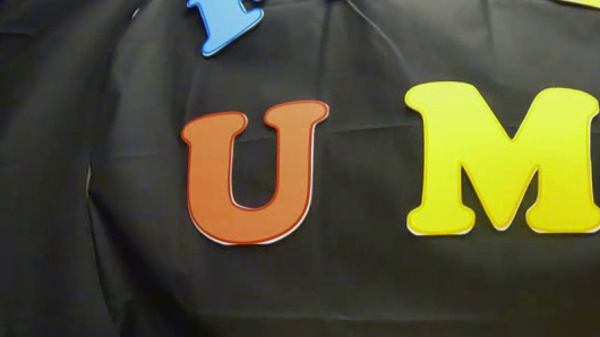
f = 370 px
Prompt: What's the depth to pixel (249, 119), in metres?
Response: It's 0.763 metres away.

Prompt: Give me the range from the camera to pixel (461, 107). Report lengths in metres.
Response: Looks like 0.603 metres.

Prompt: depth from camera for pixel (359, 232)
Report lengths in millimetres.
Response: Roughly 625 millimetres.

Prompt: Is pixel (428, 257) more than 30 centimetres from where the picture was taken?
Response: yep

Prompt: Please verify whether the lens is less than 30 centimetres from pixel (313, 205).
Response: nope

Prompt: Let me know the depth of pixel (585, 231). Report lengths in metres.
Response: It's 0.488 metres away.

